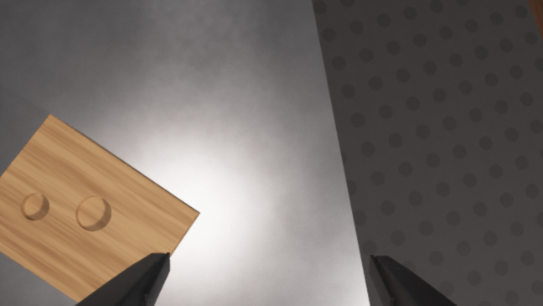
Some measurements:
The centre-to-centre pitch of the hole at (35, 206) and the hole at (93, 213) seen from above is 3.3 cm.
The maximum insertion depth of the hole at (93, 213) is 0.5 cm.
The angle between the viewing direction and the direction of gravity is 10°.
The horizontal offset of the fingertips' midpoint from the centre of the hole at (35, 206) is 12.0 cm.
